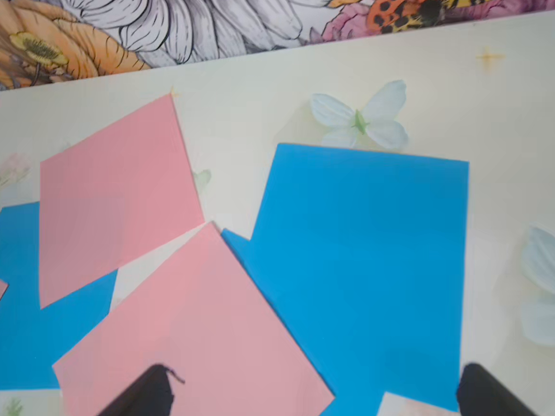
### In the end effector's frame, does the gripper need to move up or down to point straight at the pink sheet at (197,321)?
Down.

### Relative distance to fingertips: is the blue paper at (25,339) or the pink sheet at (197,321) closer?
The pink sheet.

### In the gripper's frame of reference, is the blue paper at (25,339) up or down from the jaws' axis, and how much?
0.183 m down.

